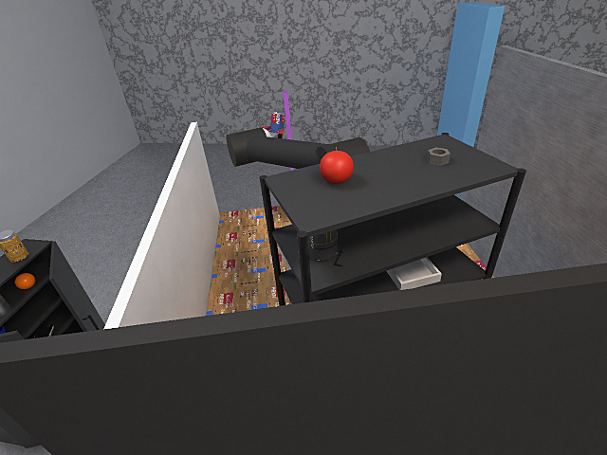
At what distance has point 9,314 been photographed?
1480 mm

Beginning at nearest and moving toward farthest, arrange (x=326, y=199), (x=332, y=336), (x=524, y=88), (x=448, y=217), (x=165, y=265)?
1. (x=332, y=336)
2. (x=326, y=199)
3. (x=165, y=265)
4. (x=448, y=217)
5. (x=524, y=88)

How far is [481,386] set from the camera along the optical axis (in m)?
0.37

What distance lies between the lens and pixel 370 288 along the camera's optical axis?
825mm

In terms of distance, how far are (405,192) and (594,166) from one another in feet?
1.92

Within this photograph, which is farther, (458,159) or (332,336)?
(458,159)

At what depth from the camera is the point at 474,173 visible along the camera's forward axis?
0.68 meters

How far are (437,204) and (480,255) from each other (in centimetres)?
74.0

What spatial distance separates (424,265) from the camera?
0.87 meters

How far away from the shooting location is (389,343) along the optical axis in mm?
309

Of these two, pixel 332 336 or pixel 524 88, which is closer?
pixel 332 336

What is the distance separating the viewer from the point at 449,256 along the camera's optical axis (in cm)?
89.6

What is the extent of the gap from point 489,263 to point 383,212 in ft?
1.21

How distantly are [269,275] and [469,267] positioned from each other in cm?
55.7

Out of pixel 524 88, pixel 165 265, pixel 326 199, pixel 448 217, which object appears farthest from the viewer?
pixel 524 88

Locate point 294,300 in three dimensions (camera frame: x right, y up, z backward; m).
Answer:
(-0.020, -0.166, -0.810)

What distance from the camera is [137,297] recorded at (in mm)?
579

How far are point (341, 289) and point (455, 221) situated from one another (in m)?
0.29

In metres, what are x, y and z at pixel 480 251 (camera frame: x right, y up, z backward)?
(0.713, -0.097, -1.447)

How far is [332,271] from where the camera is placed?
68.5cm

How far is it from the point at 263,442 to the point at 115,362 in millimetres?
192

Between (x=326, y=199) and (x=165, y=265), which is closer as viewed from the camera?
(x=326, y=199)

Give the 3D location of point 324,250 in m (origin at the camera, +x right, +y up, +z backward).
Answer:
(0.041, -0.045, -0.689)
